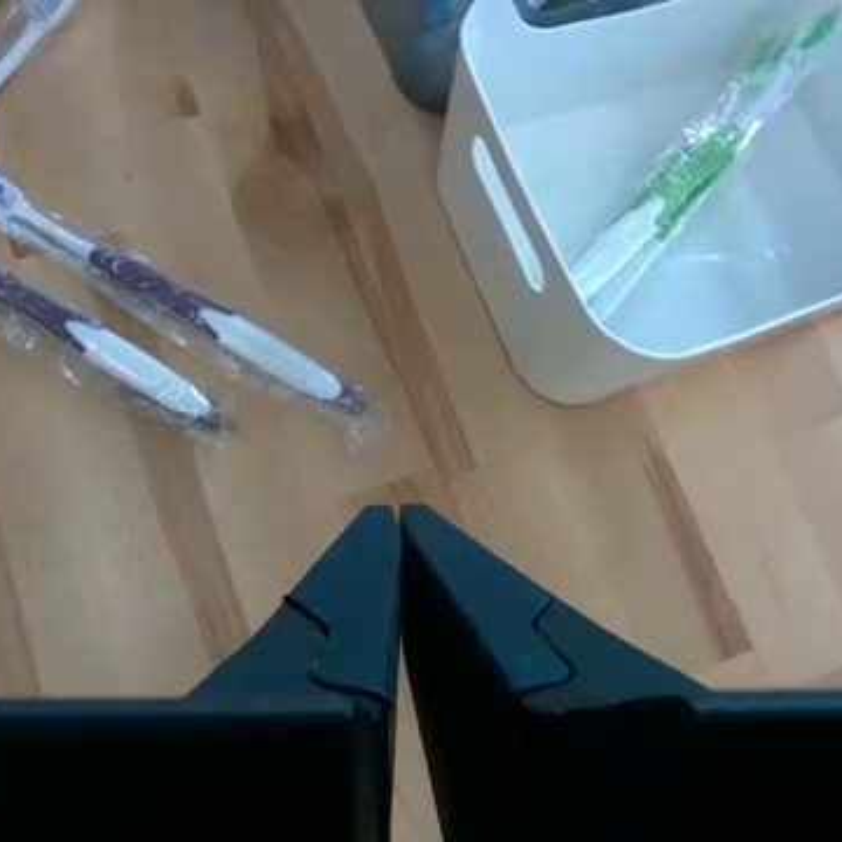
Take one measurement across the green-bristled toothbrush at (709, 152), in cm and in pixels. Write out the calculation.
True span ≈ 2.5 cm
Opposite edges: (683, 130), (730, 169)
Apparent span = √((730 − 683)² + (169 − 130)²) = 61 px
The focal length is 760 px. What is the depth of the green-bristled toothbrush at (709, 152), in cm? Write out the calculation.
Depth = focal length × true span / apparent span = 760 × 2.5 / 61 = 31.1 cm
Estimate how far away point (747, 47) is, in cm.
31.8
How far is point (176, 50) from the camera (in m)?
0.326
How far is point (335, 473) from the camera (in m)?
0.285
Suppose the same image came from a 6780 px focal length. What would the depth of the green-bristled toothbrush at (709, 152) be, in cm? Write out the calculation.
Depth = focal length × true span / apparent span = 6780 × 2.5 / 61 = 277.9 cm
